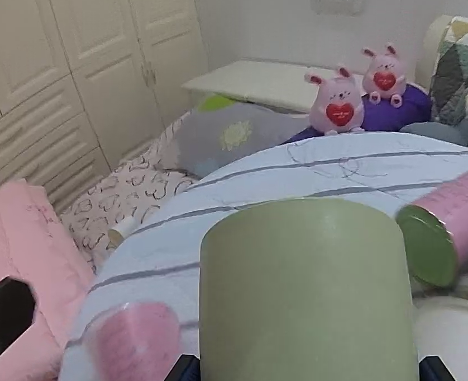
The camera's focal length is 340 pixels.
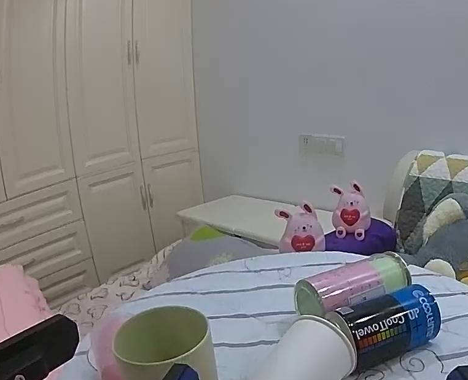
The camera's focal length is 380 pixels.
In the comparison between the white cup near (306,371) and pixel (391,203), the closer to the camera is the white cup near (306,371).
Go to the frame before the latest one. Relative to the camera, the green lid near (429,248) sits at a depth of 8 in.
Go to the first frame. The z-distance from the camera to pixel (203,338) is 4 in.
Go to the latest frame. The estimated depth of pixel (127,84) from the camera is 78 in.
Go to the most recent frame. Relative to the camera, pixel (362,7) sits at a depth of 51 in.
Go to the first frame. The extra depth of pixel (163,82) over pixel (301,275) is 71 in.
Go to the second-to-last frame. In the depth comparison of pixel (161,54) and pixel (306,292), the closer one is pixel (306,292).
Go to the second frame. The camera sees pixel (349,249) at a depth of 38 in.
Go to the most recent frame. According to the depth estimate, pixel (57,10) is 66 in from the camera.
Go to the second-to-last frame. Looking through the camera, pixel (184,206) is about 14 in away.
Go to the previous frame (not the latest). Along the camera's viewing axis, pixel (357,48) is 49 in out.
